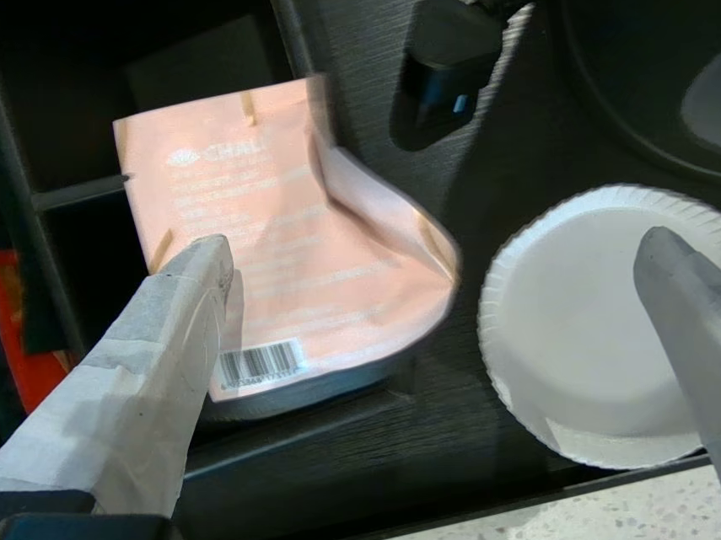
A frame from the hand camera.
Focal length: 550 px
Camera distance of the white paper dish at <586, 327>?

217 mm

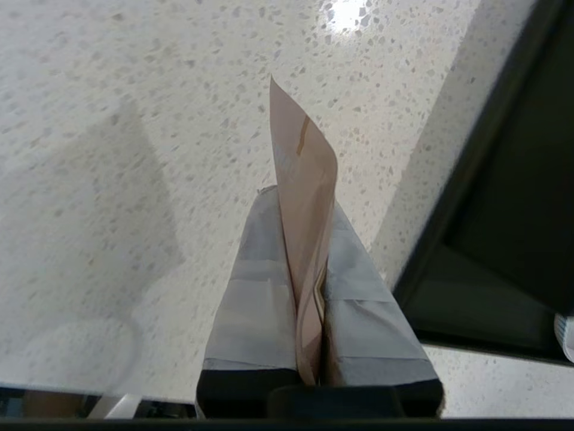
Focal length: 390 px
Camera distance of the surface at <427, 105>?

244 mm

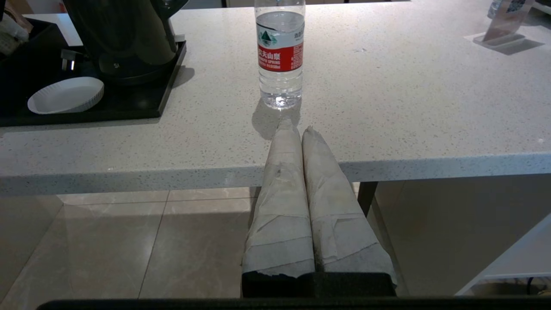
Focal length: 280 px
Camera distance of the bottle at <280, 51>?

333 mm

